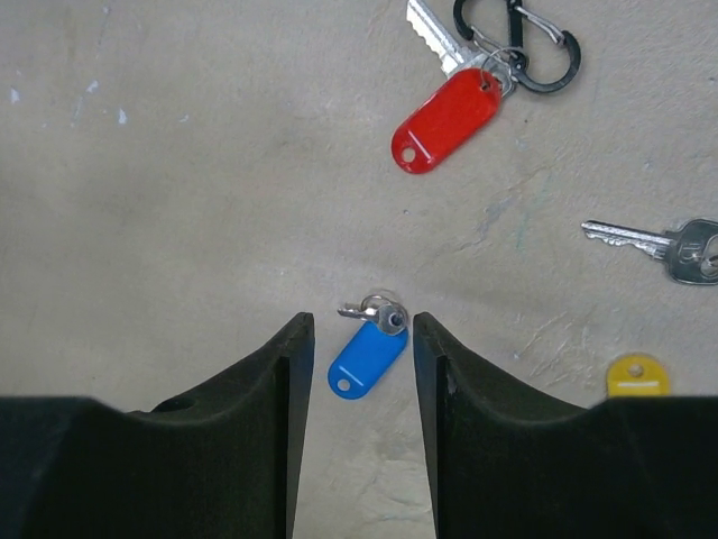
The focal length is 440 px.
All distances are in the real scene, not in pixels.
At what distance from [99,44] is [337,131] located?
0.428ft

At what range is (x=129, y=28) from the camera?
206 millimetres

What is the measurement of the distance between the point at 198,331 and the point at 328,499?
12.0cm

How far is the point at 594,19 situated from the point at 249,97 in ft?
0.463

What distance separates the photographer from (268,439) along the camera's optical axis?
0.080 meters

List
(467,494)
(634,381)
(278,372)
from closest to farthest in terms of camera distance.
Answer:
(467,494) < (278,372) < (634,381)

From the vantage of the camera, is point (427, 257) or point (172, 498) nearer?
point (172, 498)

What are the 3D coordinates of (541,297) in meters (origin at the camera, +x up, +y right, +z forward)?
(-0.009, 0.074, 0.185)

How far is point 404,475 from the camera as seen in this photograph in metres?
0.230

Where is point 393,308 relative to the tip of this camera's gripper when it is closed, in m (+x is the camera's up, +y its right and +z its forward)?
(0.001, 0.013, 0.054)

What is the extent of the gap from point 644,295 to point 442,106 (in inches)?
4.33

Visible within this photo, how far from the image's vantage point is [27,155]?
24.5cm

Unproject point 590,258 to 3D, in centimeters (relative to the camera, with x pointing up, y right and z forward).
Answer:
(0.7, 9.0, 17.6)

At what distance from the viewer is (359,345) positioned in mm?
210

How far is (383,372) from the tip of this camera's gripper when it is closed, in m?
0.068

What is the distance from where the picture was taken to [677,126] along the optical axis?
6.12 inches

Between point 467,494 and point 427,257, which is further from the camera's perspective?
point 427,257

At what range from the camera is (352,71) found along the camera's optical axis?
0.183 metres

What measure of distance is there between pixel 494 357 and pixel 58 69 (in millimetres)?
260

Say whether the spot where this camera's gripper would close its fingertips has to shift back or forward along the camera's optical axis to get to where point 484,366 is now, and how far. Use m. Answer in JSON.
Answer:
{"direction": "back", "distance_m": 0.053}

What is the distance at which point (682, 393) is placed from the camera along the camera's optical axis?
7.06 inches

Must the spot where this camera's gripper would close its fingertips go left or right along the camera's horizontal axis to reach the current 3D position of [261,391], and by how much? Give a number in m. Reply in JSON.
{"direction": "left", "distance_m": 0.018}

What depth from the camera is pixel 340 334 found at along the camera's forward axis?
8.59 inches

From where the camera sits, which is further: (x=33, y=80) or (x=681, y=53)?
(x=33, y=80)

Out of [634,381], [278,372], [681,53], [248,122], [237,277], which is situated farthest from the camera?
[237,277]

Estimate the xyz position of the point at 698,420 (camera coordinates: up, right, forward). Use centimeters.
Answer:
(-1.1, 2.5, 3.3)

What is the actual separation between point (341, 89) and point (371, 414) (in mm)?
156
